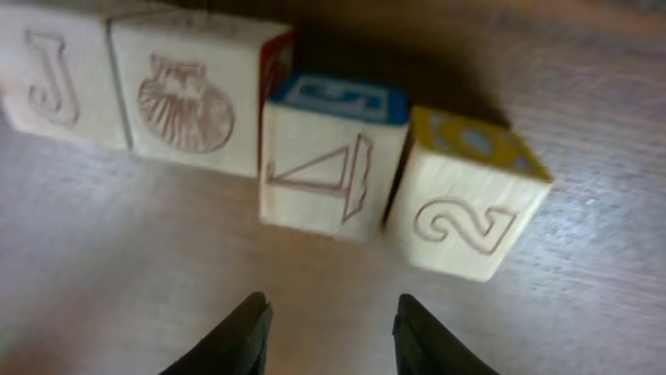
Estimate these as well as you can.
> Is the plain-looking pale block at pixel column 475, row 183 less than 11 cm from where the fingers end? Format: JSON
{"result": true}
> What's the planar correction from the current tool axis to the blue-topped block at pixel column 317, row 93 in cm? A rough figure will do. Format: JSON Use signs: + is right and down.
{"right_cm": 0, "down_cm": -6}
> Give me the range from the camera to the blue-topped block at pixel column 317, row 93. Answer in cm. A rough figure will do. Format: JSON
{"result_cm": 8}
